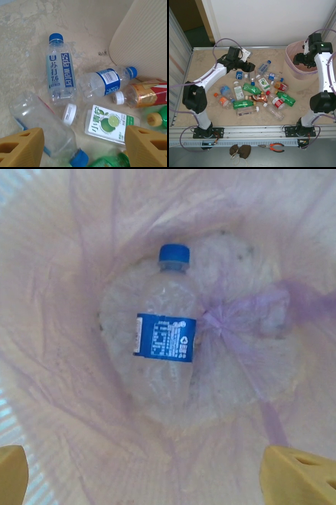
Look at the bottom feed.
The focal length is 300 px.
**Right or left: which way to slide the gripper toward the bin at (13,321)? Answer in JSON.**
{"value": "left"}

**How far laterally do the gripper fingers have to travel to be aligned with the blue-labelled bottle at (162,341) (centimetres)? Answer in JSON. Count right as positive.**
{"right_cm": 1.7}

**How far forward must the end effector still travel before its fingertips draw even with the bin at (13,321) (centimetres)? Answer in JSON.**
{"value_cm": 9.6}

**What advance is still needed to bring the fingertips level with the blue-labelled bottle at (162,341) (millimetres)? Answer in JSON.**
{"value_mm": 191}

